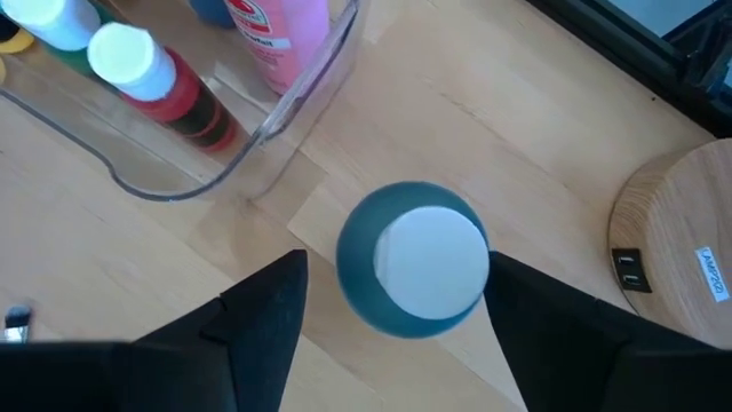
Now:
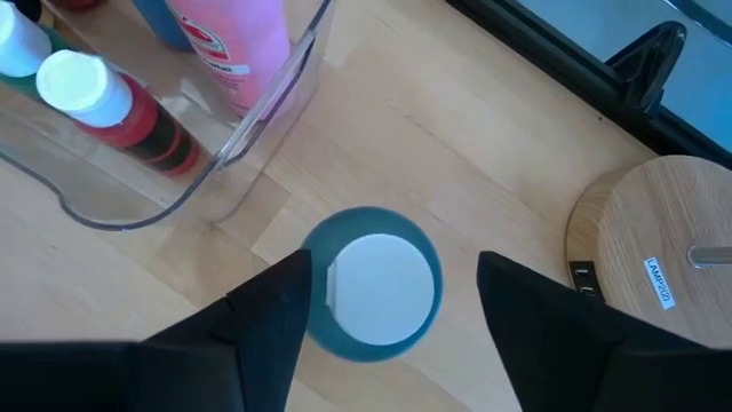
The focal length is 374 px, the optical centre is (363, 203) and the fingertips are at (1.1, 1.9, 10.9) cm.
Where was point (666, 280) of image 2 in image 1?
[720, 272]
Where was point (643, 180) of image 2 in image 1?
[700, 165]
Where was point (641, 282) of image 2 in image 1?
[692, 272]
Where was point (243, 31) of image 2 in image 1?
[286, 3]
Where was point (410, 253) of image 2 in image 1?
[463, 226]
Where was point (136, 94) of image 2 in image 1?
[180, 68]
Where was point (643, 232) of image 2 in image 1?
[697, 221]
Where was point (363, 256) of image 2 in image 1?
[416, 229]
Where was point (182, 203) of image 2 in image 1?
[224, 177]
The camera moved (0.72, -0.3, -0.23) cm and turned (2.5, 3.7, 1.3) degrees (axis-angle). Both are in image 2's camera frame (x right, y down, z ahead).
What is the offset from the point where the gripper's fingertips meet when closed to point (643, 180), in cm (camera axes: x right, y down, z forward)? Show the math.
Match in image 1: (700, 165)
Lens distortion: small
With the camera's turn undone = (700, 165) rotated by (-2.5, -3.7, -1.3) degrees = (657, 176)
Shift in x = 657 − 643 = 14 px
Pixels from centre = 657 − 363 = 294 px
Depth = (focal length × move right − pixels from centre × move ahead) / shift = (374 × 0.72 − 294 × (-0.23)) / 14 = (269.28 − (-67.62)) / 14 = 336.9 / 14 = 24.1 cm
Right of the camera ≈ 18.2 cm
Down from the camera ≈ -1.5 cm
Offset = (right, down, depth) − fingertips = (18.2, -1.5, 24.1) − (1.1, 1.9, 10.9) = (17.1, -3.4, 13.2) cm
Between the fingers? no
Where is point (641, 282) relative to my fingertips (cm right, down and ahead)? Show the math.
Match in image 1: (692, 272)
Lens distortion: small
With the camera's turn undone = (692, 272) rotated by (-2.5, -3.7, -1.3) degrees = (655, 278)
Shift in x = 655 − 641 = 14 px
Pixels from centre = 655 − 363 = 292 px
Depth = (focal length × move right − pixels from centre × move ahead) / shift = (374 × 0.72 − 292 × (-0.23)) / 14 = (269.28 − (-67.16)) / 14 = 336.44 / 14 = 24.0 cm
Right of the camera ≈ 18.0 cm
Down from the camera ≈ 5.1 cm
Offset = (right, down, depth) − fingertips = (18.0, 5.1, 24.0) − (1.1, 1.9, 10.9) = (16.9, 3.2, 13.1) cm
Between the fingers? no
